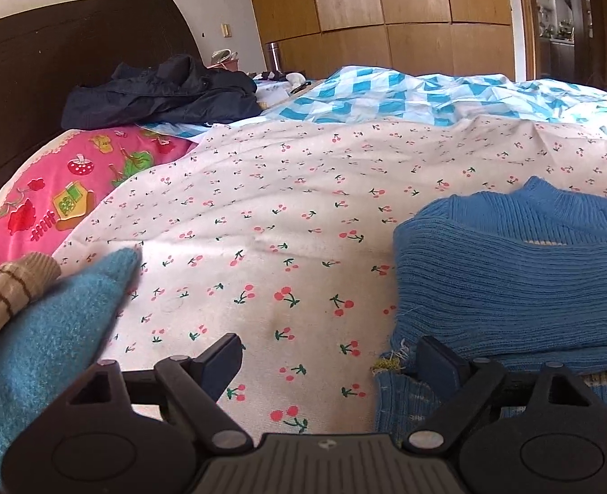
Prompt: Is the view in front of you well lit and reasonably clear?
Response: Yes, the scene is lit well enough and most things in it look reasonably clear.

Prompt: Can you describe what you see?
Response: A black two-fingered gripper is over a bed with a cherry-print sheet, with a folded blue knit garment on the right, a fuzzy teal item on the left, and a pink pillow and dark jacket near a dark headboard.

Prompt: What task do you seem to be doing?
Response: Folding clothes on a bed

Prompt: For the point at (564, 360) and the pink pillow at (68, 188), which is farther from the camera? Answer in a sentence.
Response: The pink pillow at (68, 188) is deeper.

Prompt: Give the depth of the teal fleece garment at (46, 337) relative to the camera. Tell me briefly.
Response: 17.7 cm.

